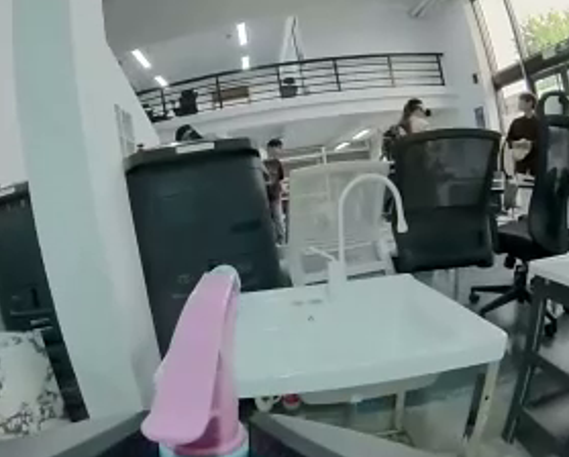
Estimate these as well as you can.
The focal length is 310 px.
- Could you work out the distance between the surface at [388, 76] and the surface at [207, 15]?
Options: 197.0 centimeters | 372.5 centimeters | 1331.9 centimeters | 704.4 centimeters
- 372.5 centimeters
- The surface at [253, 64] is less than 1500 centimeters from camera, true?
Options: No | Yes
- Yes
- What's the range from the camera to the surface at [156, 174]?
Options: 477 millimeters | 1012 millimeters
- 1012 millimeters
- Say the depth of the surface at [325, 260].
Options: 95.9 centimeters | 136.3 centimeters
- 136.3 centimeters
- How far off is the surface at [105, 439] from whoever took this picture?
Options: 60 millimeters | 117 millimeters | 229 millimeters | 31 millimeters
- 60 millimeters
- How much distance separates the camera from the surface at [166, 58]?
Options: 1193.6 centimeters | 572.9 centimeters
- 572.9 centimeters
